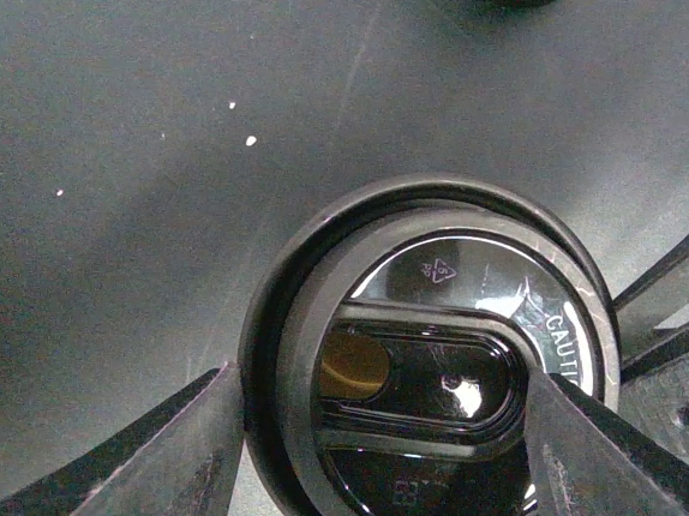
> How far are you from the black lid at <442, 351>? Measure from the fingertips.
0.6 in
